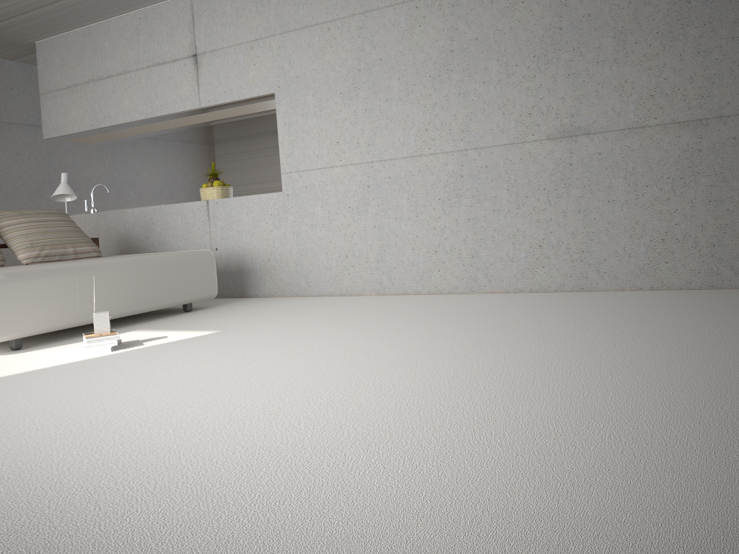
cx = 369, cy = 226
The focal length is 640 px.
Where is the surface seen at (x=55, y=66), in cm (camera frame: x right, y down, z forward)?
(-372, -190, 757)

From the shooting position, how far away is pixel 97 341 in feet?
12.4

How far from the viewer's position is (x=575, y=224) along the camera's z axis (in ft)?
16.0

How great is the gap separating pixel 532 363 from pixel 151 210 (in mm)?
5276

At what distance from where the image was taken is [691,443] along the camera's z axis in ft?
5.50

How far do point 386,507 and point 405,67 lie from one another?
4.50 m

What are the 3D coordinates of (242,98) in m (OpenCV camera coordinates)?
(-1.26, -1.26, 6.30)

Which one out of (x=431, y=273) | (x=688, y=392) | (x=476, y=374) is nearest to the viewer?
(x=688, y=392)

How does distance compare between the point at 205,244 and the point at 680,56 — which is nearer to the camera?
the point at 680,56

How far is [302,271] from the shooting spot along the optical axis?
6046 mm

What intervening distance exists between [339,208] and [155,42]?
2870mm

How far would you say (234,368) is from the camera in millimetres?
3052

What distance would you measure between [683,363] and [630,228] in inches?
92.0

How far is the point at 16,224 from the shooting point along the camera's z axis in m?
5.59

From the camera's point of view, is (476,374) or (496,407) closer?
(496,407)

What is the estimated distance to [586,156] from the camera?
15.8 feet

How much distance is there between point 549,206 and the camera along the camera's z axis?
4.95m

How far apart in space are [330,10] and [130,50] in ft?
8.35

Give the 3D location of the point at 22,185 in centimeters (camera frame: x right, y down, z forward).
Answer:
(-456, -54, 839)

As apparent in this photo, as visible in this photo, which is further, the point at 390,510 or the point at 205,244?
the point at 205,244

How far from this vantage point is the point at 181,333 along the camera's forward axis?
4.31m

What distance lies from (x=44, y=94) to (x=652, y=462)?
795 cm

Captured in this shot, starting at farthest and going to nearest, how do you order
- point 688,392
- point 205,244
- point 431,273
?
point 205,244
point 431,273
point 688,392
